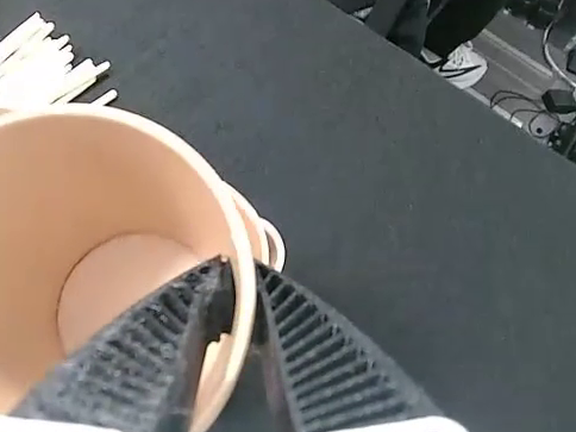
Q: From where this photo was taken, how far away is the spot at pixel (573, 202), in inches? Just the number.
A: 19.7
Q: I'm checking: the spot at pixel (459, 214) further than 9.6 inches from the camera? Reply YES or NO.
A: YES
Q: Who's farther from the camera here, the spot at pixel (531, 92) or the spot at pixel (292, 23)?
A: spot at pixel (531, 92)
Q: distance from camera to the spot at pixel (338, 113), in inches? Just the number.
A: 18.6
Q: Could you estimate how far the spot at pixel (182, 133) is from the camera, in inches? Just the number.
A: 16.8
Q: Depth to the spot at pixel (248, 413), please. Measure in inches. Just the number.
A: 14.1
